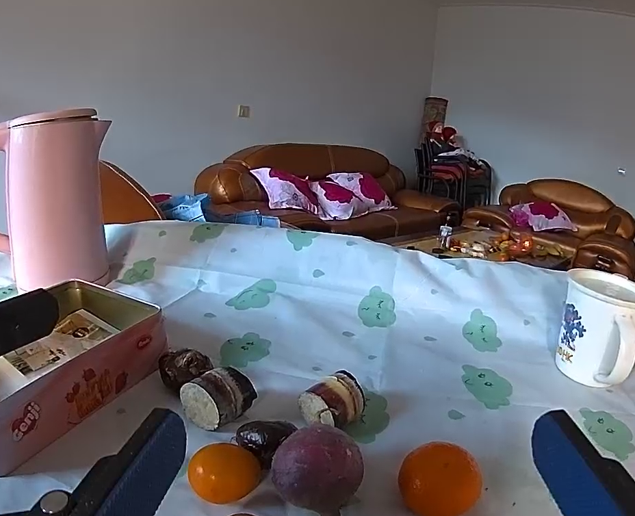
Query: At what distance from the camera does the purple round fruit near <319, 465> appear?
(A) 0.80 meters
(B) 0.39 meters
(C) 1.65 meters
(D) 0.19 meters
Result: (D) 0.19 meters
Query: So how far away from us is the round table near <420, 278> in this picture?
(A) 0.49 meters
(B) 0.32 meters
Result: (A) 0.49 meters
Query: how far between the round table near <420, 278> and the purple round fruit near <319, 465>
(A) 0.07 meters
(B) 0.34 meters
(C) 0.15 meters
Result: (B) 0.34 meters
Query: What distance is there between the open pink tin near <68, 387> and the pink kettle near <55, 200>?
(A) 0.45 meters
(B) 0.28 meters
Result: (B) 0.28 meters
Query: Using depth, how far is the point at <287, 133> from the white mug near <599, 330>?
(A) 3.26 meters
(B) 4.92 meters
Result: (A) 3.26 meters
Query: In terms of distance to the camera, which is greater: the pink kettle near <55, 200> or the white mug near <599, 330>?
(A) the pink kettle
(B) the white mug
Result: (A) the pink kettle
